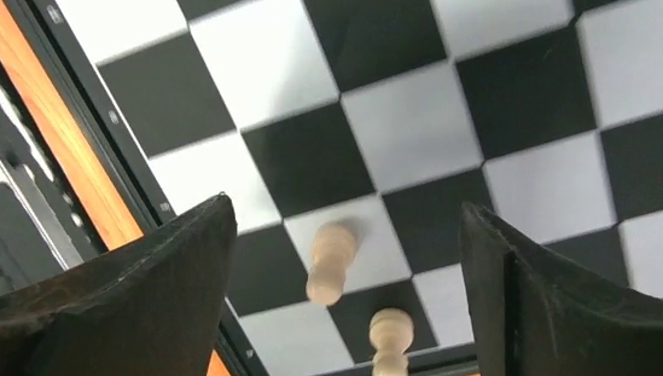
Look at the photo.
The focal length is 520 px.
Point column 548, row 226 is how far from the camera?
About 171 millimetres.
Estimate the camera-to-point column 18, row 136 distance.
About 207 millimetres.
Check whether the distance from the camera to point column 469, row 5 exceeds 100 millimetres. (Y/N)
Y.
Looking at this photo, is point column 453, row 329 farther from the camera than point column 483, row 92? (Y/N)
Y.
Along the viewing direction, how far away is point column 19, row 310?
About 75 millimetres.
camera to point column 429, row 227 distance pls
About 177 millimetres.
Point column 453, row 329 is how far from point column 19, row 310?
About 155 millimetres.
